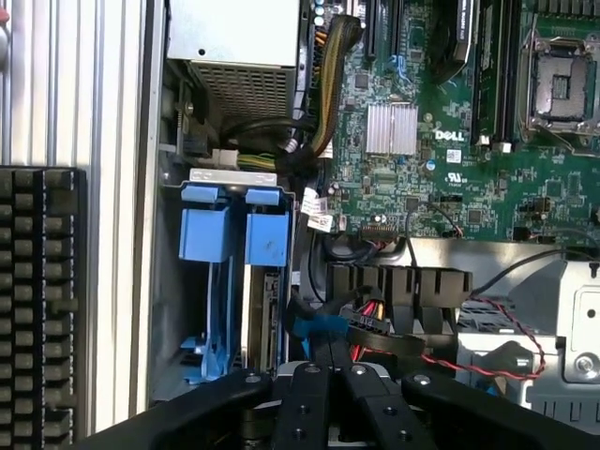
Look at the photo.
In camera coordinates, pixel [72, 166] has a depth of 342 millimeters.
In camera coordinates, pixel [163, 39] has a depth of 177 millimeters.
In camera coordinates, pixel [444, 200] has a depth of 325 millimeters.
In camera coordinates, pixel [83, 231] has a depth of 334 millimeters.
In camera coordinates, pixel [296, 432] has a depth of 75 millimeters.
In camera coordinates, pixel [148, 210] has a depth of 175 millimeters.
